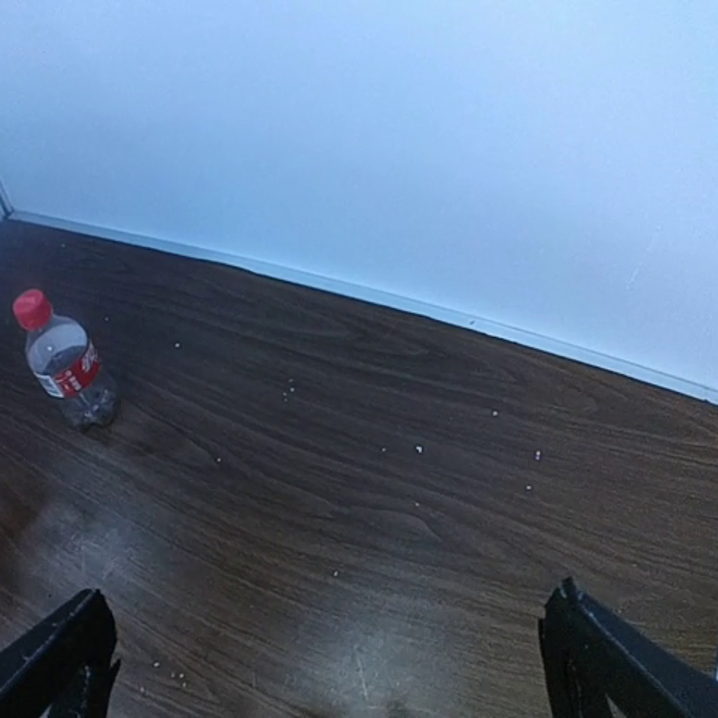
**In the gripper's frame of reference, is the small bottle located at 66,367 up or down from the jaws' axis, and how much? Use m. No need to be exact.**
Down by 0.08 metres

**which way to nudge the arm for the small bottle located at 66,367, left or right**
Left

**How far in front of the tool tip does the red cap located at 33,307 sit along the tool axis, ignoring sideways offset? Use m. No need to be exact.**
0.29 metres

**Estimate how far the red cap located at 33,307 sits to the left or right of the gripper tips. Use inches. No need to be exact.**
Left by 9 inches

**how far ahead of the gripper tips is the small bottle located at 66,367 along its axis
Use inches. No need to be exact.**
12 inches

